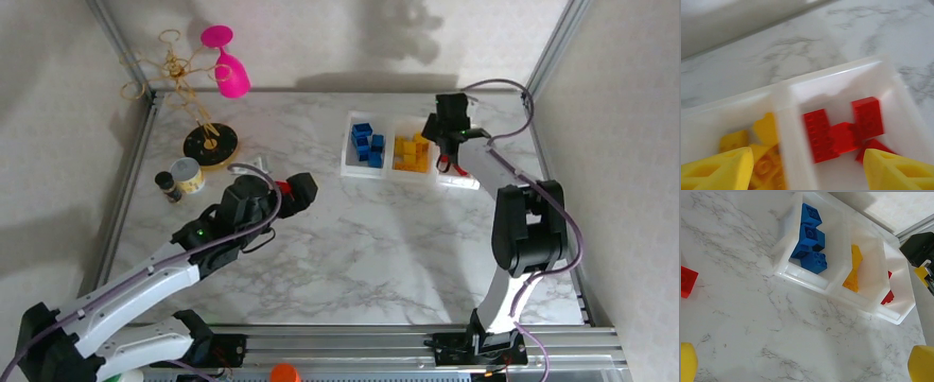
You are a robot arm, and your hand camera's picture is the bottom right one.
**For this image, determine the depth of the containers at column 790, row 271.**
Approximately 13.7 in.

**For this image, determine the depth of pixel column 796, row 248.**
Approximately 15.6 in.

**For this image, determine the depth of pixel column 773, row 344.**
Approximately 12.8 in.

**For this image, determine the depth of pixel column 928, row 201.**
Approximately 27.5 in.

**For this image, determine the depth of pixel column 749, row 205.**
Approximately 15.5 in.

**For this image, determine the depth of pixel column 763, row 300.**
Approximately 13.5 in.

